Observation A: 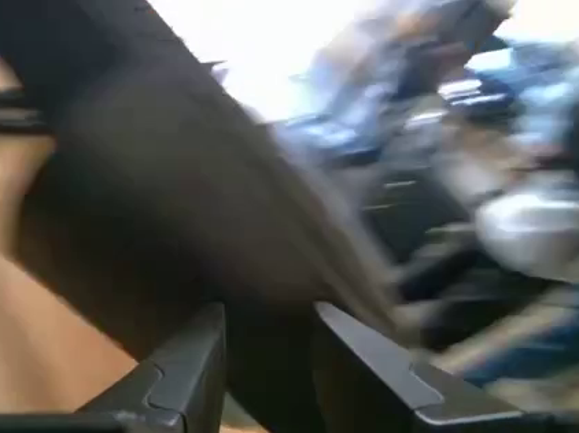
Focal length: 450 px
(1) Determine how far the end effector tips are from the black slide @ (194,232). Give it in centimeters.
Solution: approx. 3.2 cm
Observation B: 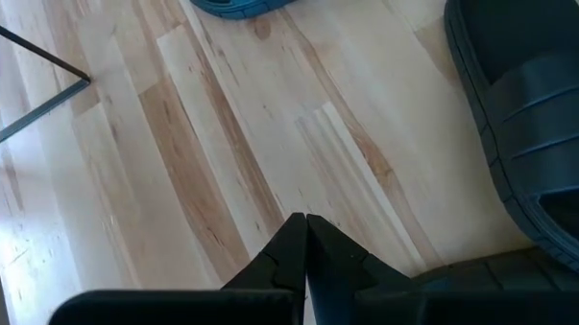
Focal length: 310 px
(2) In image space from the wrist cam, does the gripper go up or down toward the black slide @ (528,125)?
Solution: up
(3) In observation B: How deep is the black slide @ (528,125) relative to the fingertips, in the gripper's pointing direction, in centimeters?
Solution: approx. 7.8 cm
